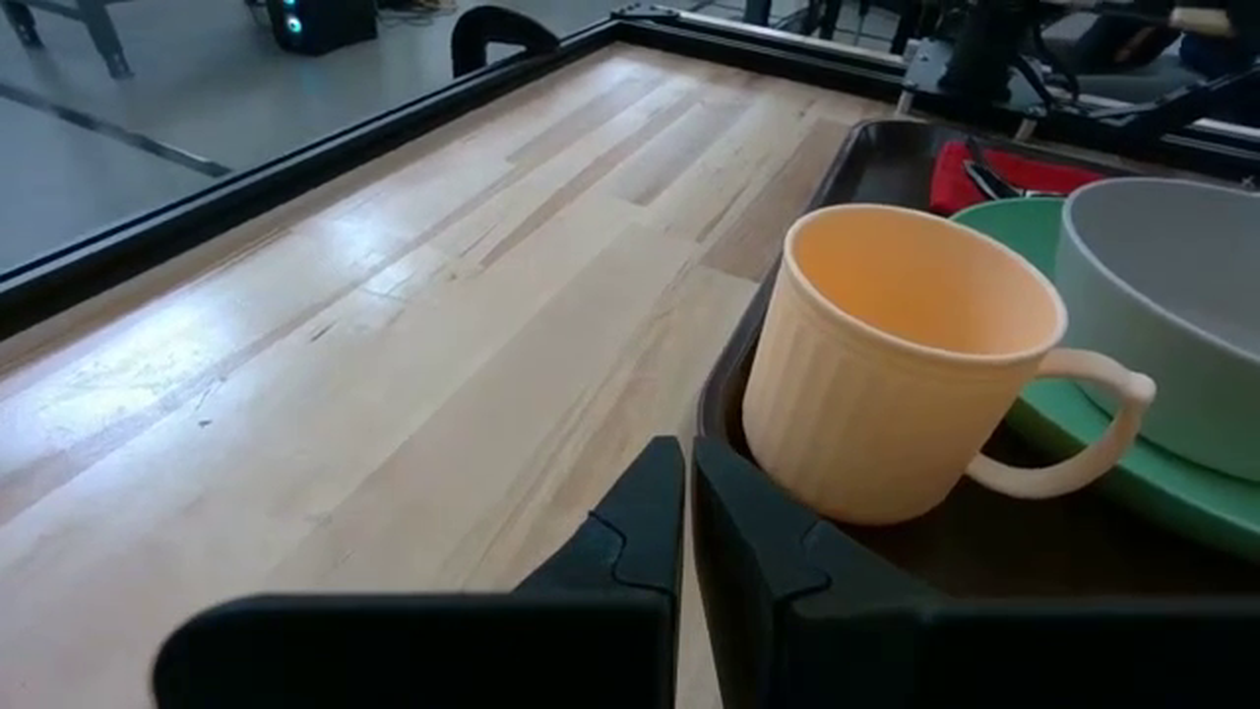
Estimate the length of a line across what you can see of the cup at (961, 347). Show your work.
True size ~ 10.1 cm
Endpoints: (916, 517), (991, 239)
Size in the image = sqrt((991 - 916)**2 + (517 - 239)**2) = 288 px
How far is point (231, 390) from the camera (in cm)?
26.2
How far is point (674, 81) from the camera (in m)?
0.612
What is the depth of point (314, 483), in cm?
23.1
